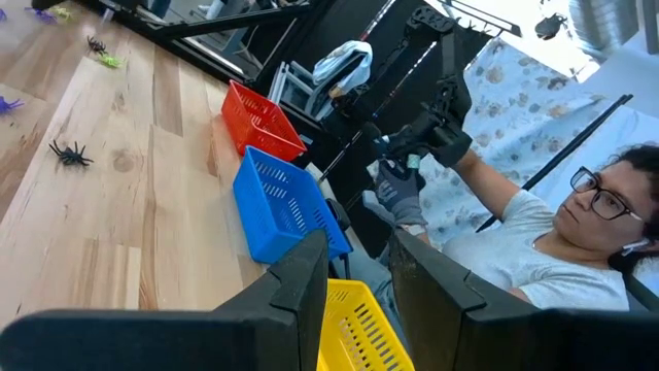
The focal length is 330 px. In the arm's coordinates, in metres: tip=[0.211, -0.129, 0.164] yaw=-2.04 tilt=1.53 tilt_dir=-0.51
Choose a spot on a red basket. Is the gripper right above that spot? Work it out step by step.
Red basket: at (252, 134)
Where the gripper would land: below the picture
Gap right in the picture ≈ -0.065 m
Gap up in the picture ≈ 0.404 m
Picture right, in the arm's axes = (cos(yaw), sin(yaw)) = (cos(-2.04), sin(-2.04)) = (-0.452, -0.892)
Picture up, in the arm's axes = (-sin(yaw), cos(yaw)) = (0.892, -0.452)
Move = gap right × picture right + gap up × picture up = -0.065 × (-0.452, -0.892) + 0.404 × (0.892, -0.452) = (0.390, -0.125) m
New position = tip + move = (0.211, -0.129) + (0.390, -0.125) = (0.601, -0.254) m
Length of the move = √(0.390² + (-0.125)²) = 0.410 m
Lined up (within 0.02 m)? 0.410 ≥ 0.02, so no
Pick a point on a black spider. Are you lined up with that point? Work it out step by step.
Black spider: at (72, 158)
Where the gripper would land: below the picture
Gap right in the picture ≈ -0.174 m
Gap up in the picture ≈ 0.193 m
Picture right, in the arm's axes = (cos(yaw), sin(yaw)) = (cos(-2.04), sin(-2.04)) = (-0.452, -0.892)
Picture up, in the arm's axes = (-sin(yaw), cos(yaw)) = (0.892, -0.452)
Move = gap right × picture right + gap up × picture up = -0.174 × (-0.452, -0.892) + 0.193 × (0.892, -0.452) = (0.251, 0.068) m
New position = tip + move = (0.211, -0.129) + (0.251, 0.068) = (0.462, -0.061) m
Length of the move = √(0.251² + 0.068²) = 0.260 m
Lined up (within 0.02 m)? 0.260 ≥ 0.02, so no
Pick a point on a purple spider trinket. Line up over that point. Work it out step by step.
Purple spider trinket: at (16, 104)
Where the gripper would land: below the picture
Gap right in the picture ≈ -0.245 m
Gap up in the picture ≈ 0.218 m
Picture right, in the arm's axes = (cos(yaw), sin(yaw)) = (cos(-2.04), sin(-2.04)) = (-0.452, -0.892)
Picture up, in the arm's axes = (-sin(yaw), cos(yaw)) = (0.892, -0.452)
Move = gap right × picture right + gap up × picture up = -0.245 × (-0.452, -0.892) + 0.218 × (0.892, -0.452) = (0.305, 0.120) m
New position = tip + move = (0.211, -0.129) + (0.305, 0.120) = (0.516, -0.009) m
Length of the move = √(0.305² + 0.120²) = 0.328 m
Lined up before the move (within 0.02 m)? 0.328 ≥ 0.02, so no
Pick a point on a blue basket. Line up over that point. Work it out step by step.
Blue basket: at (282, 206)
Where the gripper would land: below the picture
Gap right in the picture ≈ 0.030 m
Gap up in the picture ≈ 0.341 m
Picture right, in the arm's axes = (cos(yaw), sin(yaw)) = (cos(-2.04), sin(-2.04)) = (-0.452, -0.892)
Picture up, in the arm's axes = (-sin(yaw), cos(yaw)) = (0.892, -0.452)
Move = gap right × picture right + gap up × picture up = 0.030 × (-0.452, -0.892) + 0.341 × (0.892, -0.452) = (0.291, -0.181) m
New position = tip + move = (0.211, -0.129) + (0.291, -0.181) = (0.502, -0.310) m
Length of the move = √(0.291² + (-0.181)²) = 0.343 m
Lined up before the move (within 0.02 m)? 0.343 ≥ 0.02, so no
